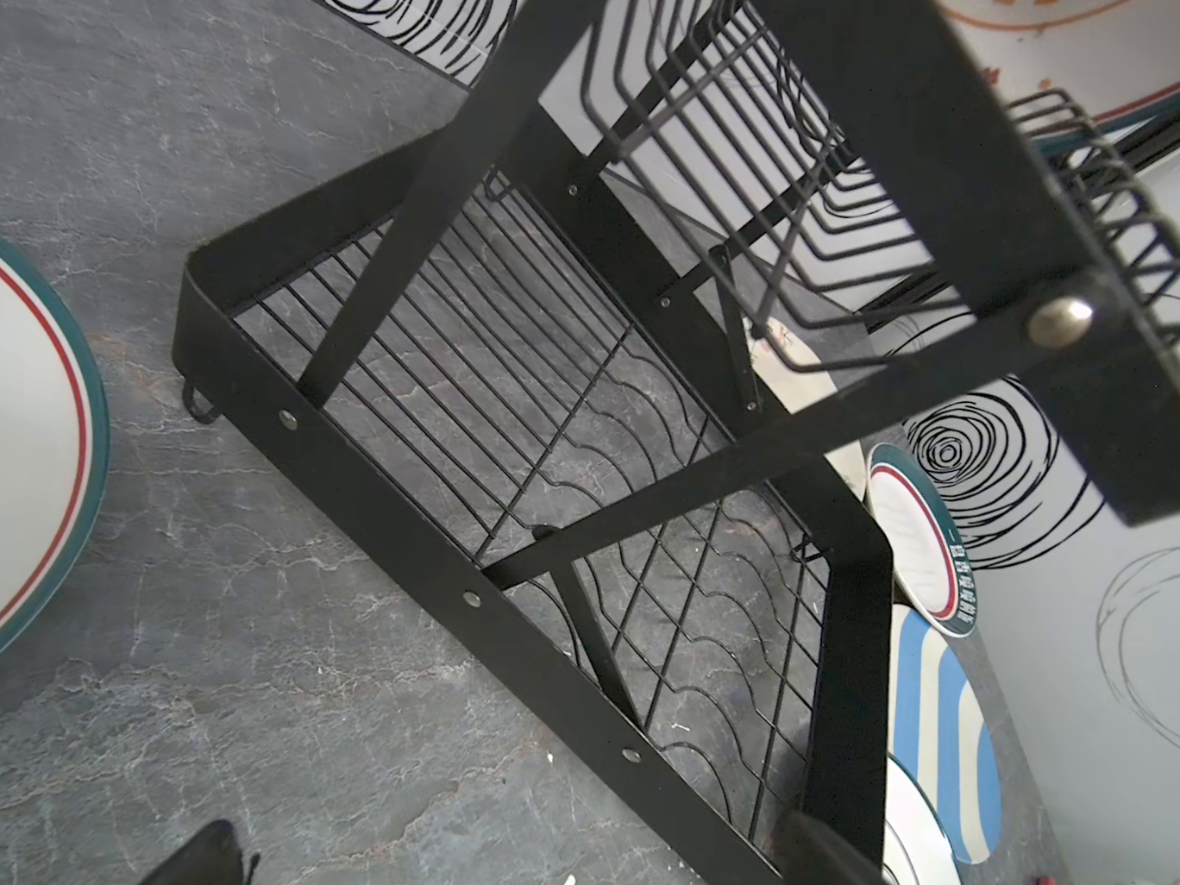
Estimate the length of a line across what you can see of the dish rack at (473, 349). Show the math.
Real size ≈ 22.3 cm
Edge pixels: (475, 654), (985, 84)
Size in the image = √((985 - 475)² + (654 - 84)²) = 765 px
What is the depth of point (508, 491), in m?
0.319
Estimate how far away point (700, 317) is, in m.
0.405
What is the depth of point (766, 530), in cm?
43.9
